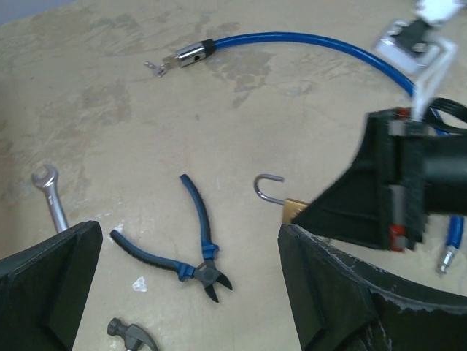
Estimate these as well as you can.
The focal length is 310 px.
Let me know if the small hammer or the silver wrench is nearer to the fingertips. Weighing the small hammer against the silver wrench, the one closer to the hand is the small hammer.
